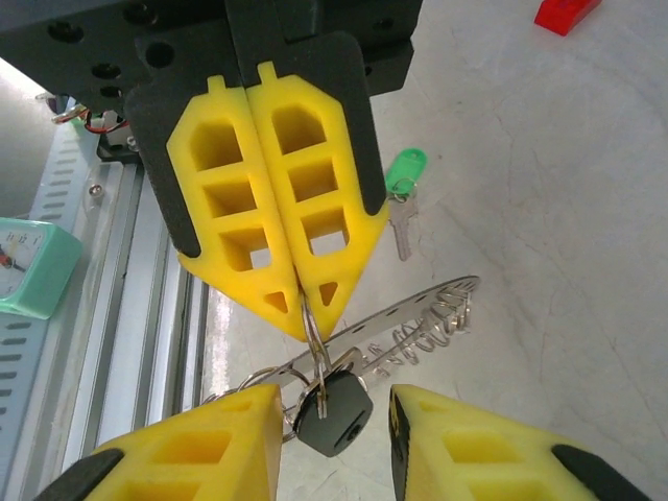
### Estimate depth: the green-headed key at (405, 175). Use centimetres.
around 30.7 cm

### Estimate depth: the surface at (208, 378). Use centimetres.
around 25.8 cm

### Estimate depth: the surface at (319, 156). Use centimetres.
around 9.1 cm

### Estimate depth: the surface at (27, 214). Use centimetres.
around 32.3 cm

